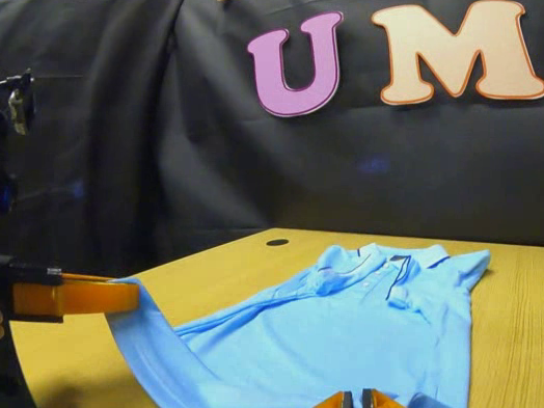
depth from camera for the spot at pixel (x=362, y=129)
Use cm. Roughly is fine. roughly 75 centimetres
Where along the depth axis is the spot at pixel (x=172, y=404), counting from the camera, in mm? roughly 202 millimetres
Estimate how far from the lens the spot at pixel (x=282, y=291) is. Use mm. roughly 439 millimetres
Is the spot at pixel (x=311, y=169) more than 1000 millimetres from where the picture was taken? no
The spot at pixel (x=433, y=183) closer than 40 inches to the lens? yes
